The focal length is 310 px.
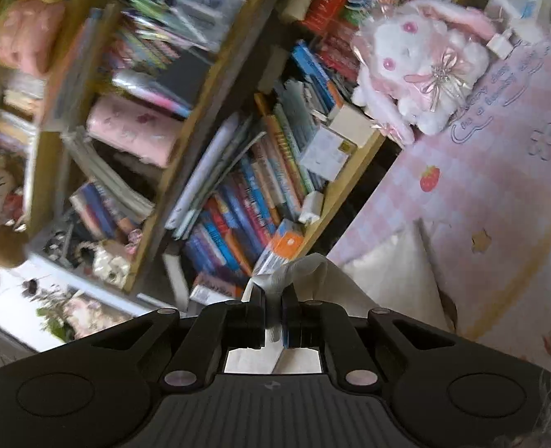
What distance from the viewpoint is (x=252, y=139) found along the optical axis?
1.599 ft

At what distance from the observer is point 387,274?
364 mm

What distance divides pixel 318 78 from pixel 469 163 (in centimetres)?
30.3

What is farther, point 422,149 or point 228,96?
point 228,96

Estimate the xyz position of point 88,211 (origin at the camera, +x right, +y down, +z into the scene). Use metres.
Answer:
(-0.402, -0.024, 0.576)

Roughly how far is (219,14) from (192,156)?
0.802ft

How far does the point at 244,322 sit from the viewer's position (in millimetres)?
94

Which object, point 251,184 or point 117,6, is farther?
point 251,184

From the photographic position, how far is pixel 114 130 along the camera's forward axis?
440 mm

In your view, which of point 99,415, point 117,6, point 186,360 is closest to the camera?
point 99,415

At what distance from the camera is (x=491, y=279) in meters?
0.229

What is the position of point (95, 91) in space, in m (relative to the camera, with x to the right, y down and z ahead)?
(-0.319, -0.233, 0.442)

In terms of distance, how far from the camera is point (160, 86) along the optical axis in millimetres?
408

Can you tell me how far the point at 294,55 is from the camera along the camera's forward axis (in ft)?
1.569

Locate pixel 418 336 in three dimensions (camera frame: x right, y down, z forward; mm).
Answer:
(39, 31, 75)

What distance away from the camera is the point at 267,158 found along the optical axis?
569 millimetres

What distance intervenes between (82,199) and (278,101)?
45.0cm

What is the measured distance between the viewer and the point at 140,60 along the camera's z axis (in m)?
0.435

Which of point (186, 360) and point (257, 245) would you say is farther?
point (257, 245)

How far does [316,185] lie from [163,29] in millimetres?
385

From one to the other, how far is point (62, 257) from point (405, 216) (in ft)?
2.266

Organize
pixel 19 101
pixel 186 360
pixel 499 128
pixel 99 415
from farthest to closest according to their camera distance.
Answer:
pixel 19 101
pixel 499 128
pixel 186 360
pixel 99 415

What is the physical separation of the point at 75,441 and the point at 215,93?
19.47 inches
